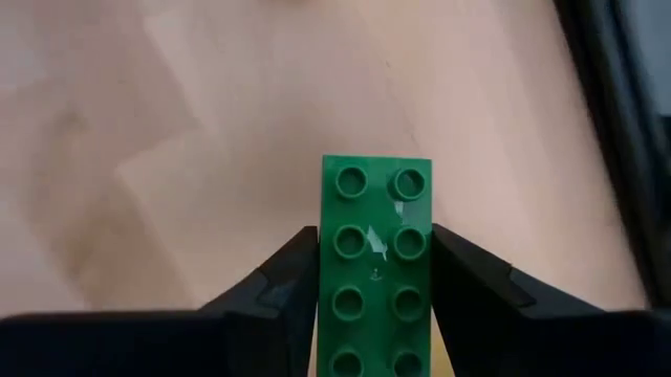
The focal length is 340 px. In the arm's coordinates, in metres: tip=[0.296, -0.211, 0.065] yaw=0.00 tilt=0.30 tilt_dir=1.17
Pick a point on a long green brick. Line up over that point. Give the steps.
Long green brick: pixel (374, 261)
Spot straight below the gripper: (367, 246)
Offset right in the image ≈ -0.001 m
Offset up in the image ≈ 0.000 m
Image right, in the arm's axes = (cos(yaw), sin(yaw)) = (cos(0.00), sin(0.00)) = (1.000, 0.000)
Image up, in the arm's axes = (-sin(yaw), cos(yaw)) = (0.000, 1.000)
Move = offset right × image right + offset up × image up = -0.001 × (1.000, 0.000) + 0.000 × (0.000, 1.000) = (-0.001, 0.000) m
New position = tip + move = (0.296, -0.211) + (-0.001, 0.000) = (0.295, -0.211) m
Length of the move = √((-0.001)² + 0.000²) = 0.001 m
Lined up before the move (within 0.02 m)? 0.001 < 0.02, so yes
